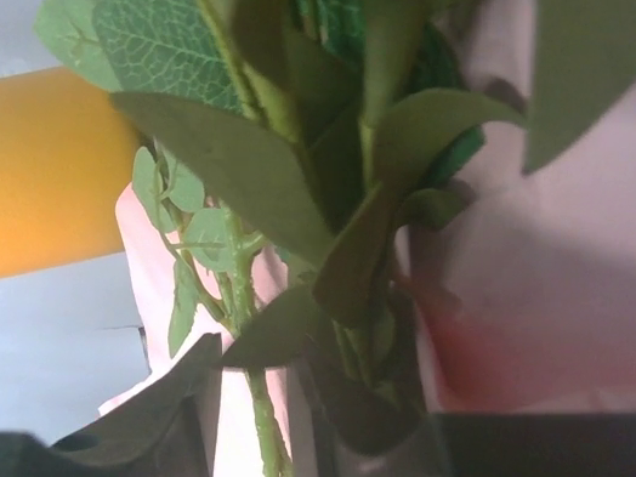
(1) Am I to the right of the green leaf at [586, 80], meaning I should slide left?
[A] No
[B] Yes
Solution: A
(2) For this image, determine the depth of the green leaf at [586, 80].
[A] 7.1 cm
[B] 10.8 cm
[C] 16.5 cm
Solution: A
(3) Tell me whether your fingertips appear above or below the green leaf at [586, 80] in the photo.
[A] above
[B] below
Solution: B
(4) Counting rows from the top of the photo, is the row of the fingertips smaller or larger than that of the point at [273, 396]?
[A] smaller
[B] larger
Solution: A
